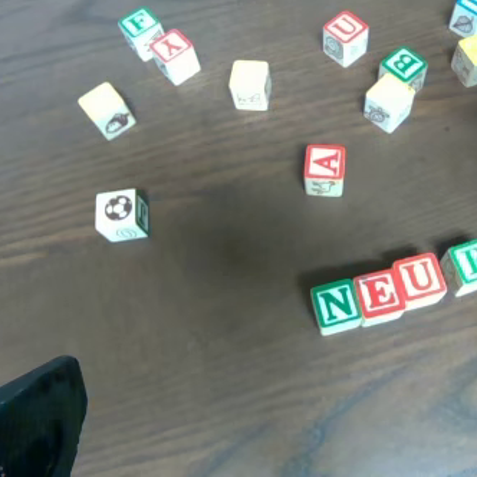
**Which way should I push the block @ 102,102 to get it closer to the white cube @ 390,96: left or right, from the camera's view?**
Right

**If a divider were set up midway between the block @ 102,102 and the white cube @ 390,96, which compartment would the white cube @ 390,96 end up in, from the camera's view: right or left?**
Right

